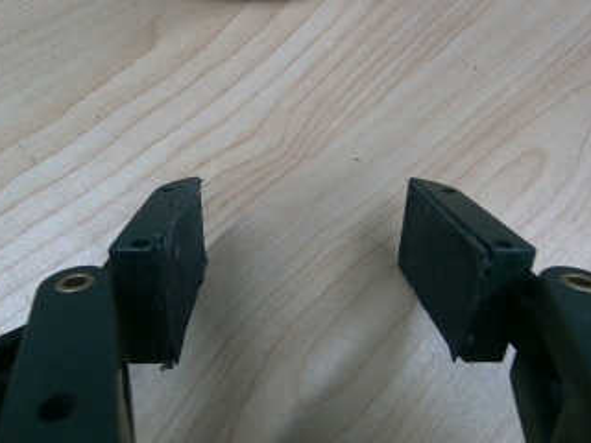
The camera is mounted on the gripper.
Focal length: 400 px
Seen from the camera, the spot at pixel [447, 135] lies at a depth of 13.0 centimetres.
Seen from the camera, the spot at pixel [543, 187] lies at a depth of 12.3 centimetres.
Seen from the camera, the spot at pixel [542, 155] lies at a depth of 12.9 centimetres.
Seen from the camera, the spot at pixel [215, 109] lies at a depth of 13.0 centimetres.
